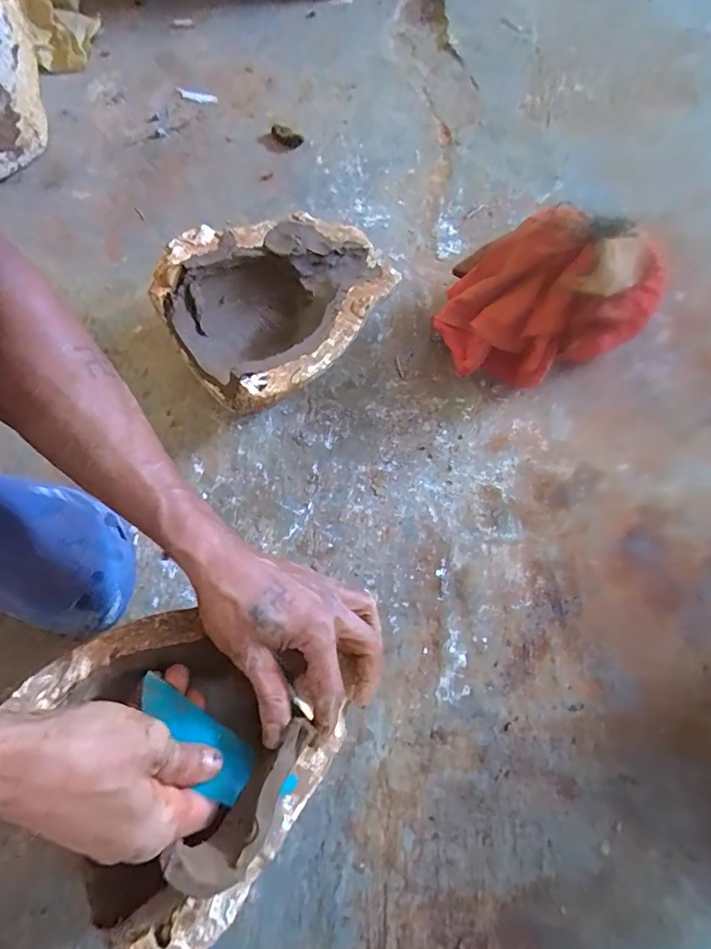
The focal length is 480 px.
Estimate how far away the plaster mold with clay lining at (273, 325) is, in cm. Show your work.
Edges: (179, 349), (366, 236)
Actual span ≈ 22.5 cm
Span in the image = √((366 - 179)² + (349 - 236)²) = 218 px
Distance from the camera = focal length × actual span / span in the image = 480 × 22.5 / 218 = 49.5 cm
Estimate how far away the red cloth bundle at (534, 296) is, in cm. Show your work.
Edges: (446, 348), (652, 241)
Actual span ≈ 23.2 cm
Span in the image = √((652 - 446)² + (348 - 241)²) = 232 px
Distance from the camera = focal length × actual span / span in the image = 480 × 23.2 / 232 = 48.0 cm
